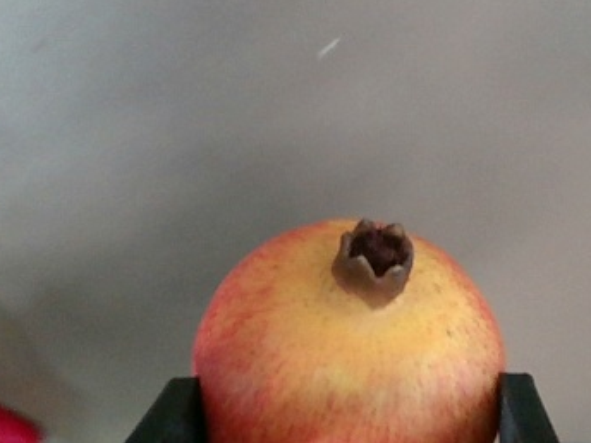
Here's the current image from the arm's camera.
What's the camera depth reading for the fruit at x=351, y=387? -> about 132mm
How far is the fruit at x=351, y=387 to the spot at pixel x=342, y=241? -> about 29mm
What's the distance to the spot at pixel x=33, y=109 from the camera position? -> about 329mm
Nearer to camera: the spot at pixel x=555, y=138, or the spot at pixel x=433, y=321? -> the spot at pixel x=433, y=321
Camera distance of the spot at pixel x=547, y=155? -> about 312mm
If you stretched a string from the spot at pixel x=547, y=155 straight to the spot at pixel x=177, y=418, how long would it be? -> about 233mm
How far is the spot at pixel x=33, y=109 from the spot at pixel x=243, y=394? -> about 237mm
